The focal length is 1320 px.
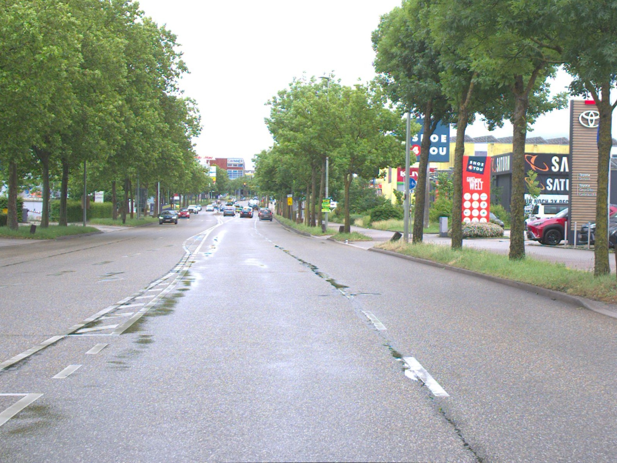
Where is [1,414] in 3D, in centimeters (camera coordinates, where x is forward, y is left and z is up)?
(952, 220, -130)

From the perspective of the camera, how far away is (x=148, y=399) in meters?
10.3

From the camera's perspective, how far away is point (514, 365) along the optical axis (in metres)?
12.7

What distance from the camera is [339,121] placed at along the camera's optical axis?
68.2 metres

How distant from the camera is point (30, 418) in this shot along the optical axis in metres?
9.23

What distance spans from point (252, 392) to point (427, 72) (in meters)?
34.1

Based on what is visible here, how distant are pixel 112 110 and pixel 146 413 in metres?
55.6

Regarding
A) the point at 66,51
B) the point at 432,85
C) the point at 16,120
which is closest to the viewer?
the point at 432,85

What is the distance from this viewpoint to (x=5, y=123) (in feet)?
182

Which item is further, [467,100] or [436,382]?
[467,100]

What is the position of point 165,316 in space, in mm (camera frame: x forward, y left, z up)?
(17873, 1938, -1145)

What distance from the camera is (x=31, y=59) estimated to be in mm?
51184

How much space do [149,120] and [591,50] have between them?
2198 inches

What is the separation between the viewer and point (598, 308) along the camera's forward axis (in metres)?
19.3

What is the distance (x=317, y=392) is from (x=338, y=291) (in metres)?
12.6

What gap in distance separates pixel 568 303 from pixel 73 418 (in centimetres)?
1230

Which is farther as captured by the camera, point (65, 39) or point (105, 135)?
point (105, 135)

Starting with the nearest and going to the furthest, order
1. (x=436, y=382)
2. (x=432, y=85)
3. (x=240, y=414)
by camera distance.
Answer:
1. (x=240, y=414)
2. (x=436, y=382)
3. (x=432, y=85)

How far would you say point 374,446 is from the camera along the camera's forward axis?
833 cm

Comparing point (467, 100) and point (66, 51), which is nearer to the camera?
point (467, 100)

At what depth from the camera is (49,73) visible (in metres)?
51.2

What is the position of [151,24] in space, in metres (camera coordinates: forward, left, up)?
(79.21, 9.42, 12.31)

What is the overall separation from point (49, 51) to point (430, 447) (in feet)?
141
